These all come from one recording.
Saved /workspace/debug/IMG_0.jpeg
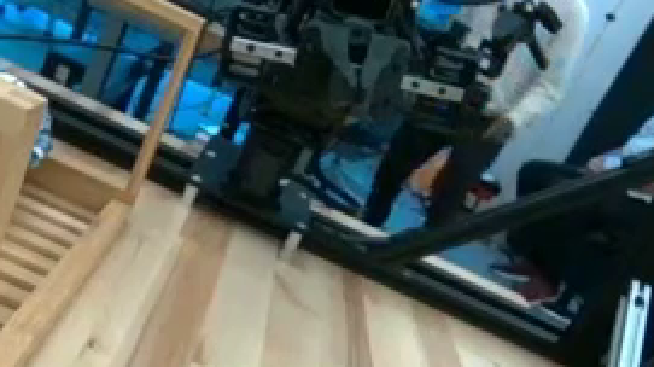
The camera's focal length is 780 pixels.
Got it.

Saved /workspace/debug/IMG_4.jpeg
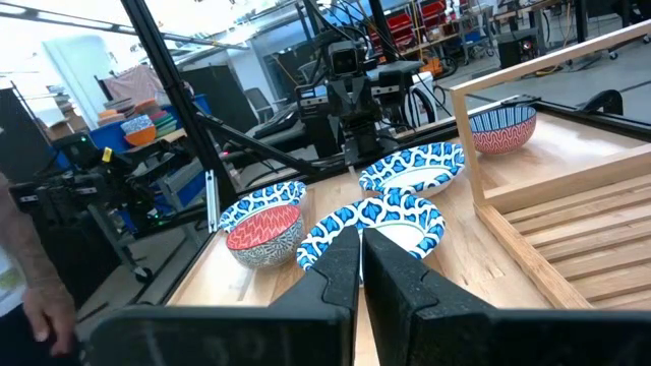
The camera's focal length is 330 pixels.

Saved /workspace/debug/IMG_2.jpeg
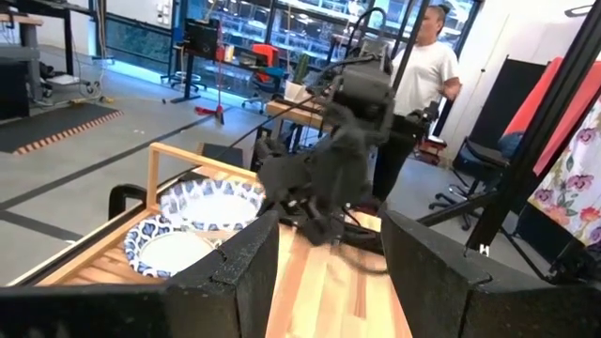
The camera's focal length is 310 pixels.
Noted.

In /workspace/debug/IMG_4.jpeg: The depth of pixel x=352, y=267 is 73 millimetres.
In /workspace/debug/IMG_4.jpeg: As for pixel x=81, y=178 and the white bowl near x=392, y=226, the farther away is pixel x=81, y=178.
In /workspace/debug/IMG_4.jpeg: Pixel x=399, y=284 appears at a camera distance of 66 millimetres.
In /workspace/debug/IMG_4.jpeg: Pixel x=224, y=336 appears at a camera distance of 34 millimetres.
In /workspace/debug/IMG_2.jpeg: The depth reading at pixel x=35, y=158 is 2422 millimetres.
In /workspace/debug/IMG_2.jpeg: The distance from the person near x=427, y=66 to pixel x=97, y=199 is 2568 millimetres.
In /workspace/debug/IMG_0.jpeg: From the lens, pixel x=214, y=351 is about 501 millimetres away.
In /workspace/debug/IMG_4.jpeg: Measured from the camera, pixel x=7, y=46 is 3294 millimetres away.
